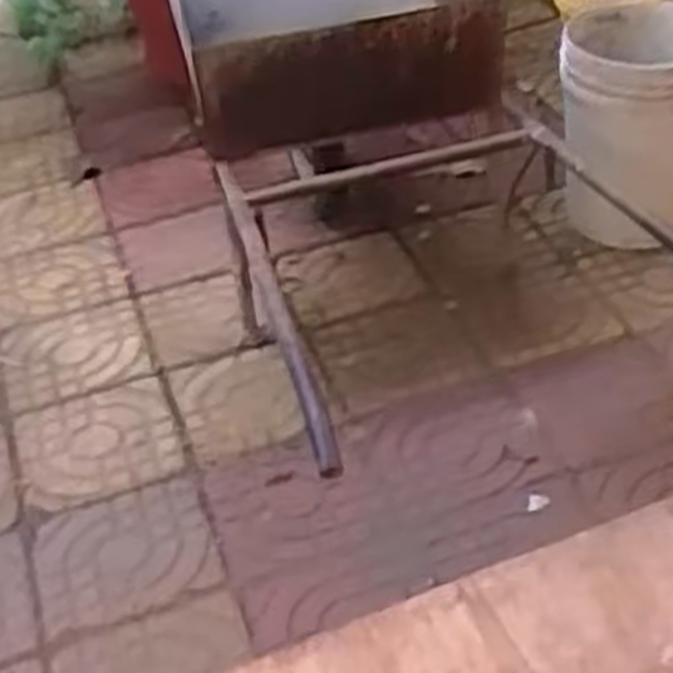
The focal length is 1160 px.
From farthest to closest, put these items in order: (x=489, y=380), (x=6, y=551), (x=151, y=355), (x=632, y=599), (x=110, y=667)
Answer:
(x=151, y=355) > (x=489, y=380) > (x=6, y=551) > (x=110, y=667) > (x=632, y=599)

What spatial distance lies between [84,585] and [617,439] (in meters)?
0.799

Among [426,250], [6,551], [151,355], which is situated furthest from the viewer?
[426,250]

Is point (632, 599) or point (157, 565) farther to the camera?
point (157, 565)

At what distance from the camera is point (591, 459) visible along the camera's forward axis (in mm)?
1688

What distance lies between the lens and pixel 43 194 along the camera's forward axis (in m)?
2.783

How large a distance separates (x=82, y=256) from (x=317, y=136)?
0.714 meters

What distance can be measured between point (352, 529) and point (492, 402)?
13.43 inches

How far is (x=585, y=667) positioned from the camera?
737 millimetres

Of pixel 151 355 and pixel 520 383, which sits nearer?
pixel 520 383

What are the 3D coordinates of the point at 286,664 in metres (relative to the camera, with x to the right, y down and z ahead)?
(-0.033, 0.219, 0.779)

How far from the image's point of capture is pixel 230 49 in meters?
1.851

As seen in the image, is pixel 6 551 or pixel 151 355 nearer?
pixel 6 551

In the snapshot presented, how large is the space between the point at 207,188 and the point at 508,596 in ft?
5.814

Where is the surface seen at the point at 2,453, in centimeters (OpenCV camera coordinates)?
(-53.4, 18.8, 190.6)

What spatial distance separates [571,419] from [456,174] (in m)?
0.632

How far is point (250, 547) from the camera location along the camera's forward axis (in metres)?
1.727

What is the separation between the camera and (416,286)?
82.88 inches

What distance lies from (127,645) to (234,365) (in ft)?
1.811

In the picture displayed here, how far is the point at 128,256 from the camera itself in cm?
238.8

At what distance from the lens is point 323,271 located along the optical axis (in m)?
2.181

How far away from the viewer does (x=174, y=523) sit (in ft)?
5.786

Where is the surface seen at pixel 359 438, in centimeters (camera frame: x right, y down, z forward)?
(3.7, 16.0, 182.4)
